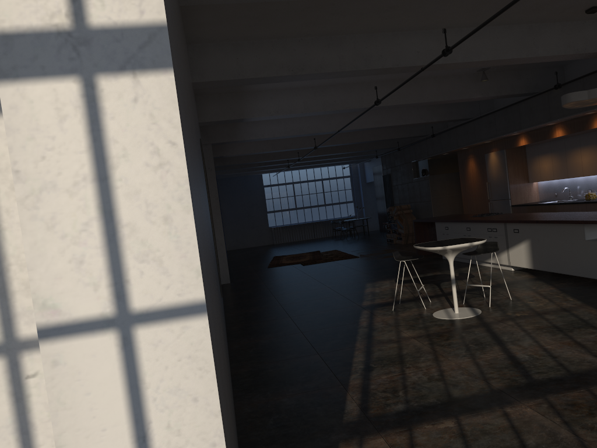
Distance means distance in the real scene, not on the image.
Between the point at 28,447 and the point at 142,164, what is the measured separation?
2.70 feet

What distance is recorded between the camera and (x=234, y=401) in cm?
459

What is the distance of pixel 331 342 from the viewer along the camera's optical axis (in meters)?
6.14

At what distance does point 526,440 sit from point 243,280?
1038cm

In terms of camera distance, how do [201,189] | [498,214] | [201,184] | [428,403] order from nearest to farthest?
[201,189], [201,184], [428,403], [498,214]

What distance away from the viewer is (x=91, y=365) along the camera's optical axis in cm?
128

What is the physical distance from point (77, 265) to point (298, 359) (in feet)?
15.0

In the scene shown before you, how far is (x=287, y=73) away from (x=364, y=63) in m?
1.13

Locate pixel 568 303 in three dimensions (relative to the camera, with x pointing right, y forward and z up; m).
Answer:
(3.17, 6.60, -0.87)

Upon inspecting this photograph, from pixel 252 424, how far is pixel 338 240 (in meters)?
19.3

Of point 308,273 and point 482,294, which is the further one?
point 308,273

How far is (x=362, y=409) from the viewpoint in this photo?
4.05m

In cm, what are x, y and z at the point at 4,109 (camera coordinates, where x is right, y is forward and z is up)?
(-75, 122, 30)

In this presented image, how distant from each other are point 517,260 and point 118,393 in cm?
888

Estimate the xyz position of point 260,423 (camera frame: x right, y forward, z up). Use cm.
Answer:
(-47, 405, -147)

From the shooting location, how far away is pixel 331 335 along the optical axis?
647 cm

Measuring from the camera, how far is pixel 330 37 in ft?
23.7

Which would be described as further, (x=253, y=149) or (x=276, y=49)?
(x=253, y=149)

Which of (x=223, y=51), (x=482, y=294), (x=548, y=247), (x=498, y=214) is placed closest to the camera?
(x=223, y=51)

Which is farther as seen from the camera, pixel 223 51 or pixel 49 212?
pixel 223 51

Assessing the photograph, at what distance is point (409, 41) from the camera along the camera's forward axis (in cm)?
746

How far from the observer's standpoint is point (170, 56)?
1.29 meters

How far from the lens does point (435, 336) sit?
5829mm
